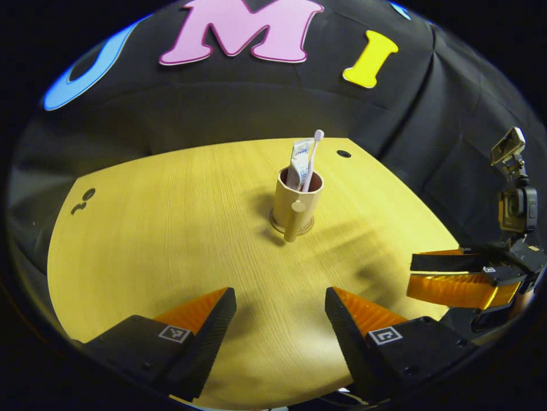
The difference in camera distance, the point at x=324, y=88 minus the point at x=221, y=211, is 74 mm.
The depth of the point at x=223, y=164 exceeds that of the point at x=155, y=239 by 184 mm.
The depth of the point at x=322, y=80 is 410 mm.
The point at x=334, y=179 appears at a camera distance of 488 mm.
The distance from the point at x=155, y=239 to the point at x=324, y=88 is 627 mm.
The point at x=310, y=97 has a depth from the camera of 465 mm.
